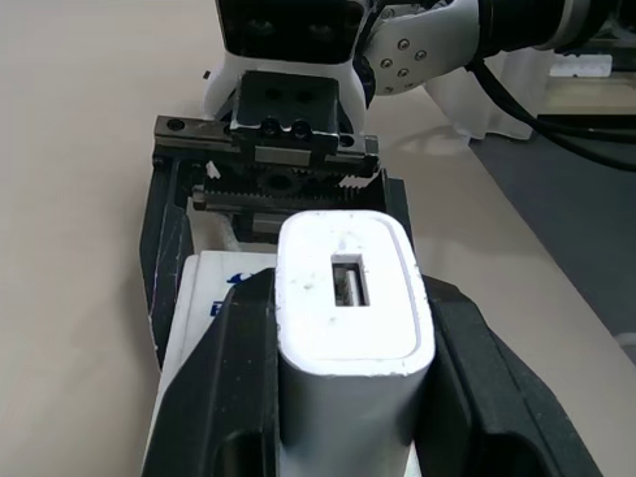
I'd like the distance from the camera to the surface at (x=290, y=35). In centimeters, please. About 15.1 cm.
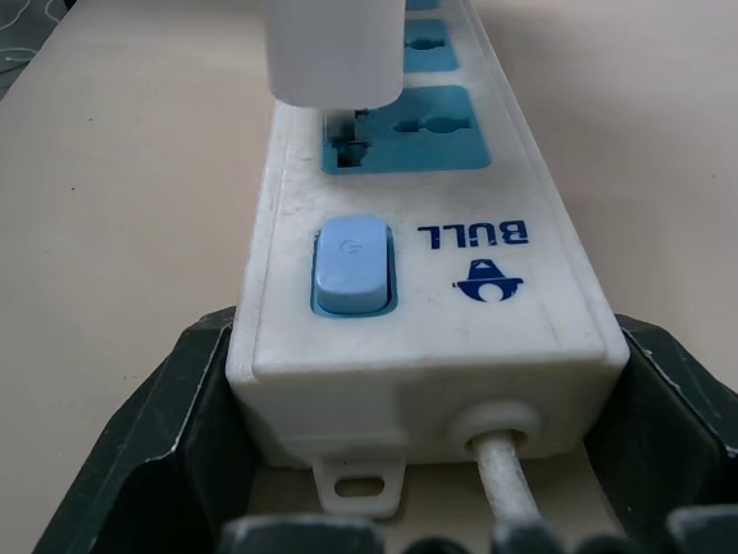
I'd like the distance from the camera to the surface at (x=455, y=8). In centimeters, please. About 14.4 cm.
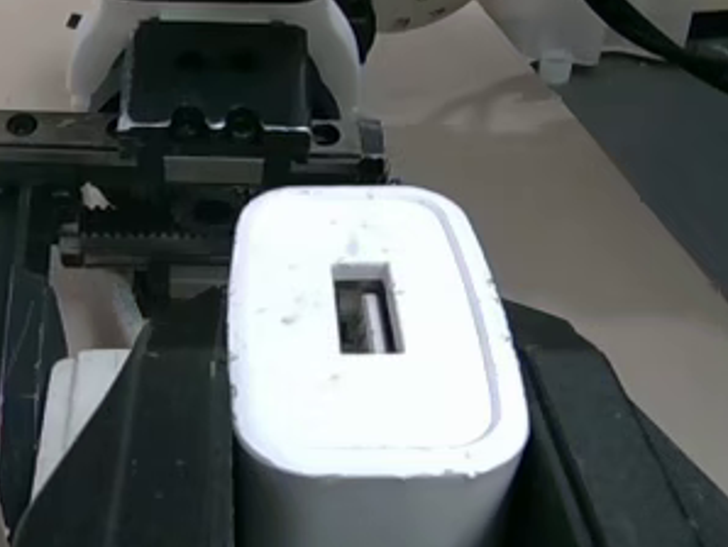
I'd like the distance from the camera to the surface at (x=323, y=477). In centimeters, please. About 6.8 cm.
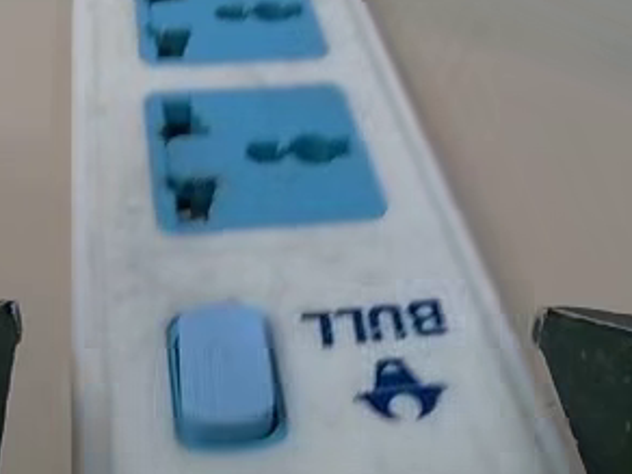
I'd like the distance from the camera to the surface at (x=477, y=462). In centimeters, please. About 10.1 cm.
